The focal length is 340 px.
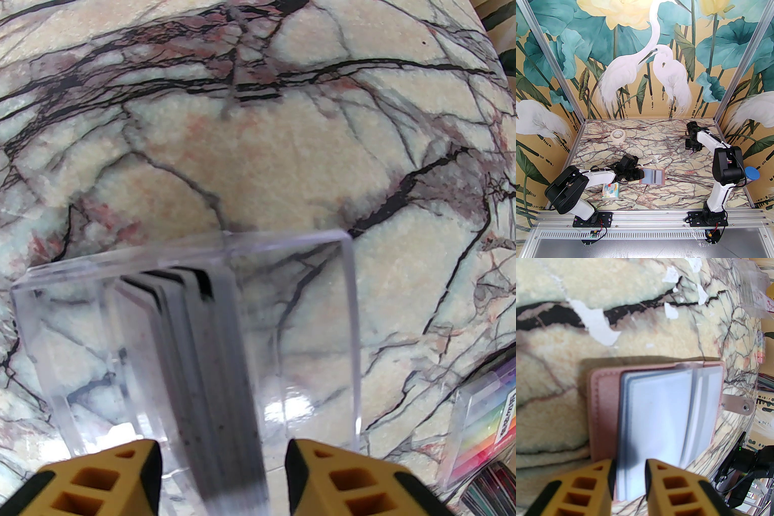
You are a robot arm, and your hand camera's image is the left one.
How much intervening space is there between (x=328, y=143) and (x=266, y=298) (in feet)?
0.247

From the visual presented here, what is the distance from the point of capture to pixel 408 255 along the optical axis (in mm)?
161

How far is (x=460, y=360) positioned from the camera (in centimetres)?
17.9

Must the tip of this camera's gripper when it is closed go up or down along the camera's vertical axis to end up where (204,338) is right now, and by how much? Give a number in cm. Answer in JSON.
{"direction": "up", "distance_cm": 3.0}

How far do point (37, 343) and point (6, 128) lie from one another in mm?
104

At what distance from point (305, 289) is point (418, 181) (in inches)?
3.30

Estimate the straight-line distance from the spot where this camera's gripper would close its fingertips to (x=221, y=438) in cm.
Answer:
0.7

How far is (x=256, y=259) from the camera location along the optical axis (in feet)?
0.475

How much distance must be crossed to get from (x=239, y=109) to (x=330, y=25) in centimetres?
7.5

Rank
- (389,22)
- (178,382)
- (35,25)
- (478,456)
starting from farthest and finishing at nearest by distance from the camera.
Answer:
(478,456) > (389,22) > (35,25) > (178,382)

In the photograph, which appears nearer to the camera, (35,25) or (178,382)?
(178,382)

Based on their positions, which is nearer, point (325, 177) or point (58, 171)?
point (58, 171)

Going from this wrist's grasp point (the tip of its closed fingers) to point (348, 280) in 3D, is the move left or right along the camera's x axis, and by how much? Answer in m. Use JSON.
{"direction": "right", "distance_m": 0.048}

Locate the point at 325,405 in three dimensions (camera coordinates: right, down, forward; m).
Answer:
(0.036, 0.075, 0.159)

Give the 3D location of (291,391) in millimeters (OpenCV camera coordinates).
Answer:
(17, 64, 154)

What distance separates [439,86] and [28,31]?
233 millimetres

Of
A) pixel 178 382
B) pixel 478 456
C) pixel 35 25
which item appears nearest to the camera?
pixel 178 382

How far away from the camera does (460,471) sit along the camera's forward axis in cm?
17.9

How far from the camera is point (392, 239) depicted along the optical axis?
159 millimetres

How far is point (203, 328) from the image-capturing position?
81 mm

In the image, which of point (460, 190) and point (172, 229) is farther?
point (460, 190)

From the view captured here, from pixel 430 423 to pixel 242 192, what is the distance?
0.615ft

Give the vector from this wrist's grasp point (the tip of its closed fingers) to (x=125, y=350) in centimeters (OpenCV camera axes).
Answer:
(-5.1, -0.9, 4.7)

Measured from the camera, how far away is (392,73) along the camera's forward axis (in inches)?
5.99

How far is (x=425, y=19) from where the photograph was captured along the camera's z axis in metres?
0.156

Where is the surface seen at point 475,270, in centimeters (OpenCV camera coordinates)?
(13.5, 0.7, 17.4)

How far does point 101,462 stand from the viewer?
6.3 cm
